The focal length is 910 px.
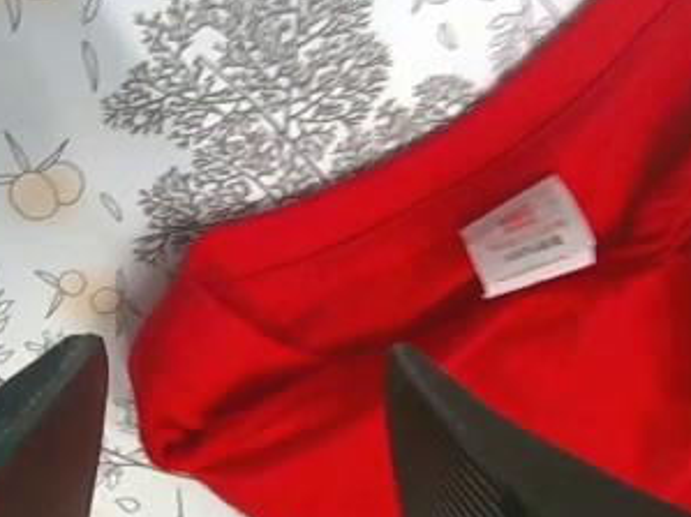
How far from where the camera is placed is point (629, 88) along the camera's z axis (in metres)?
0.22

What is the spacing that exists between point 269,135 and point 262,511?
0.10 metres

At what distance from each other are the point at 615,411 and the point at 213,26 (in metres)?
0.17

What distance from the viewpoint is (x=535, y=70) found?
0.21 meters

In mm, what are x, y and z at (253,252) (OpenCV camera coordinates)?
(-21, -1, 201)

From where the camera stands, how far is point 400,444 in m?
0.13

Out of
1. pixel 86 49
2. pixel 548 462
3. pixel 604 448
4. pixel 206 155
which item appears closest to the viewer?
pixel 548 462

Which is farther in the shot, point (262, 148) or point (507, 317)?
point (507, 317)

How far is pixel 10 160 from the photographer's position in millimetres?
171

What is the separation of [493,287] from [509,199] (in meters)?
0.02

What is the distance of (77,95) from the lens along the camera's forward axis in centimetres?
17.0

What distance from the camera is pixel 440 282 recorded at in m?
0.22

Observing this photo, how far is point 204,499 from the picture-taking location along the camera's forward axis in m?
0.24

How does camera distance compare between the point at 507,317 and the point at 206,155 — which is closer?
the point at 206,155

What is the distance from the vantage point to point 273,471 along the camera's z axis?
217mm

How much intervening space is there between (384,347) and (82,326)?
0.07 m

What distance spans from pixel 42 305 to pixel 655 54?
150 mm

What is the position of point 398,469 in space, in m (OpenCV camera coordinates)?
(0.007, 0.031, 0.134)

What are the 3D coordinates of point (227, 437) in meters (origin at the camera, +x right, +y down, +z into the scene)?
(-0.027, 0.041, 0.205)

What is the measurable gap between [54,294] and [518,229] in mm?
104

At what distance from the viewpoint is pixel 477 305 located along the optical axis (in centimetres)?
22.5

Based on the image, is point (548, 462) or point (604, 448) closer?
point (548, 462)

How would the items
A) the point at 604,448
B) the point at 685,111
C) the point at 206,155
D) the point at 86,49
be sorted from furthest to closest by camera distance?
1. the point at 604,448
2. the point at 685,111
3. the point at 206,155
4. the point at 86,49
